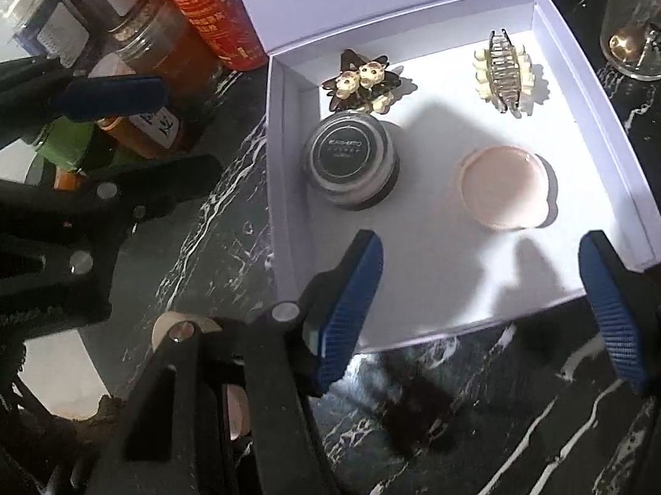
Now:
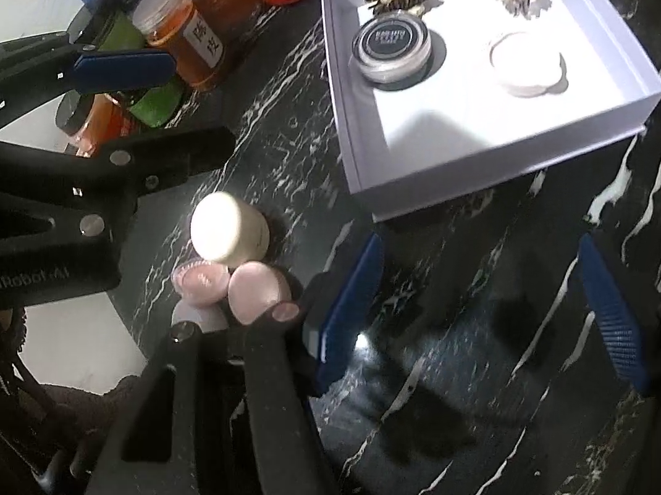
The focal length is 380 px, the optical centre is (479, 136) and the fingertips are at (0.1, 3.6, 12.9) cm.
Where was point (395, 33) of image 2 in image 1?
[350, 144]
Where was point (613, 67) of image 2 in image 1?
[613, 192]
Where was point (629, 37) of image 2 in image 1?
[632, 159]
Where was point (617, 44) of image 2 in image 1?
[618, 165]
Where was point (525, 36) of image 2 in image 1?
[508, 154]
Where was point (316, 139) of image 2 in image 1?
[271, 254]
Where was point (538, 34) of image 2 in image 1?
[525, 150]
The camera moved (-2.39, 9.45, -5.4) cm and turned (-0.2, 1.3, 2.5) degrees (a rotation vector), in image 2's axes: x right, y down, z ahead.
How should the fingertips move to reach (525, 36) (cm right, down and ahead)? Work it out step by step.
Same point in image 1: (508, 154)
Lens distortion: small
With the camera's turn undone = (508, 154) rotated by (0.2, -1.3, -2.5) degrees = (500, 152)
Shift in y = 152 − 36 = 116 px
Pixels from centre = 152 − 136 = 16 px
Depth = (focal length × move down − pixels from centre × move ahead) ÷ shift = (380 × 9.45 − 16 × (-5.4)) ÷ 116 = (3591 − (-86.4)) ÷ 116 = 3677.4 ÷ 116 = 31.7 cm
Right of the camera ≈ 4.0 cm
Down from the camera ≈ -8.6 cm
Offset = (right, down, depth) − fingertips = (4.0, -8.6, 31.7) − (0.1, 3.6, 12.9) = (3.9, -12.2, 18.8) cm
Between the fingers? no
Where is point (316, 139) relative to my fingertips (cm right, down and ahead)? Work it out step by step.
Same point in image 1: (271, 254)
Lens distortion: too large to triangulate
Depth by eye ≈ 30.3 cm
Right of the camera ≈ -13.8 cm
Down from the camera ≈ 0.3 cm
Offset = (right, down, depth) − fingertips = (-13.8, 0.3, 30.3) − (0.1, 3.6, 12.9) = (-13.9, -3.3, 17.4) cm
Between the fingers? no
